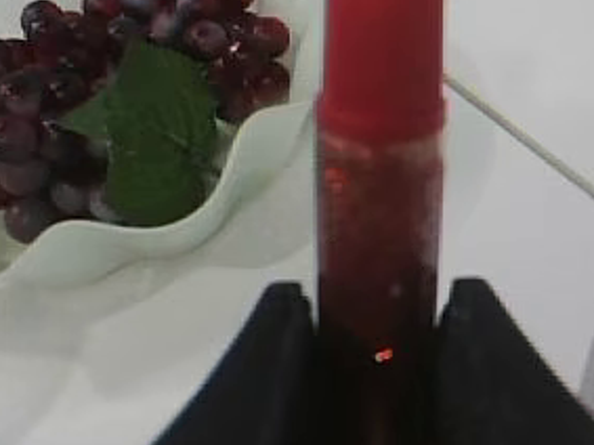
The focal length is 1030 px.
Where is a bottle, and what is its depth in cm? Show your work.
Location: (383, 103)
Endpoints: (316, 224), (438, 225)
Span in pixels = sqrt((438 - 316)**2 + (225 - 224)**2) = 122 px
True span ~ 1.3 cm
Depth = focal length * true span / span in pixels = 1030 * 1.3 / 122 = 11.0 cm
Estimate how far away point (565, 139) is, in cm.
40.0
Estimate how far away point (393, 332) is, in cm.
11.2
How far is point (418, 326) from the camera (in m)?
0.113
